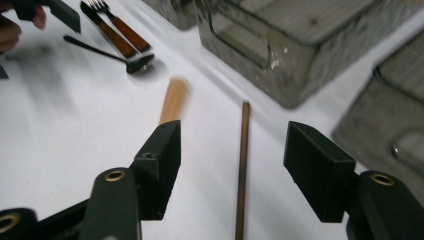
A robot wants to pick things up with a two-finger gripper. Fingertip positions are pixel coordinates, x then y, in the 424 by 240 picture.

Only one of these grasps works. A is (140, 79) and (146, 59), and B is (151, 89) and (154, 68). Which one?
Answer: A

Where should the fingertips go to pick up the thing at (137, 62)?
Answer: [[116, 68], [167, 66]]

